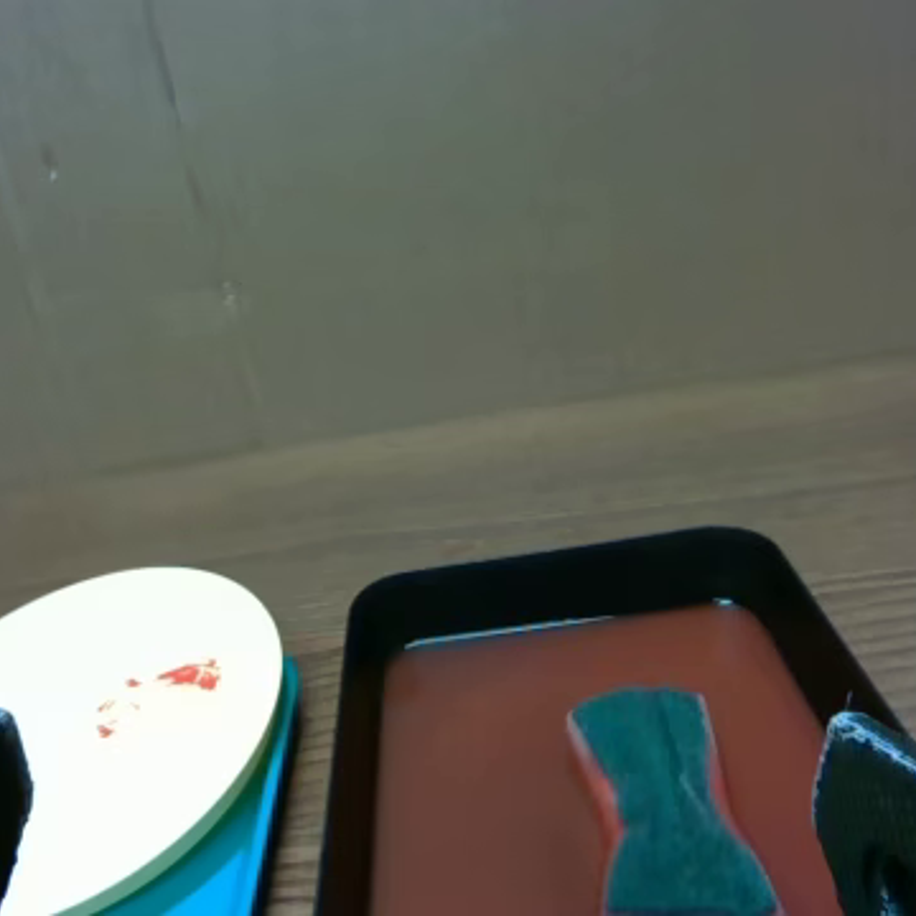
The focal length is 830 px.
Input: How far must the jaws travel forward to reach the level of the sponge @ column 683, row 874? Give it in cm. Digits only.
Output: 9.7
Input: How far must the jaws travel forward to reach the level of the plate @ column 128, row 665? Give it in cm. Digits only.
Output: 24.4
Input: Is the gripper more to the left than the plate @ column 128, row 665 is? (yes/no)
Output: no
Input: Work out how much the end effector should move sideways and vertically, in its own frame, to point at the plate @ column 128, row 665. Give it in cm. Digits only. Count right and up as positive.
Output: [-14.0, -18.4]
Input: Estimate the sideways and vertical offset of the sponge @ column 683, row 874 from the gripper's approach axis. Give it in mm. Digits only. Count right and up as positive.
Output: [77, -141]
